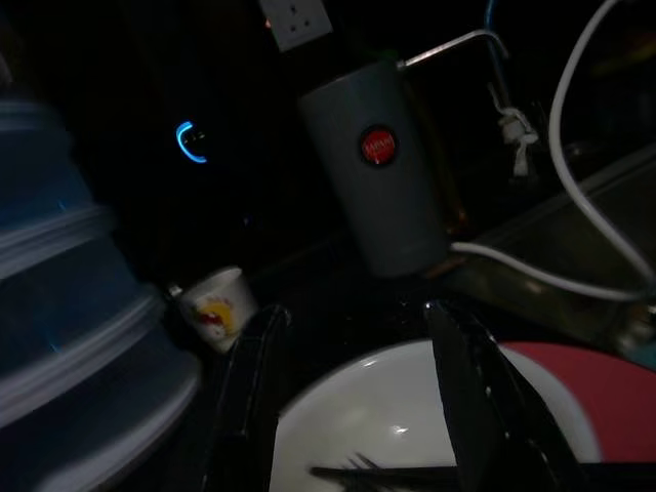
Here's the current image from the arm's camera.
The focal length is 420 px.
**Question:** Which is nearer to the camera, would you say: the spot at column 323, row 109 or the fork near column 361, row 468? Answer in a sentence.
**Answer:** The closer one is the fork near column 361, row 468.

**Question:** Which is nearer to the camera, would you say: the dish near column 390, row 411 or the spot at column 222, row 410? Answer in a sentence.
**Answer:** The closer one is the spot at column 222, row 410.

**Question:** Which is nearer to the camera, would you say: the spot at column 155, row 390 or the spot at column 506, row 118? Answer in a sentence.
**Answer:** The closer one is the spot at column 155, row 390.

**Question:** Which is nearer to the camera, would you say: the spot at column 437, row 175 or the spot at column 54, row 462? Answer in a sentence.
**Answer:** The closer one is the spot at column 54, row 462.

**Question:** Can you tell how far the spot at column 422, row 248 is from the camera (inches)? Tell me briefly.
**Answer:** About 19.7 inches from the camera.

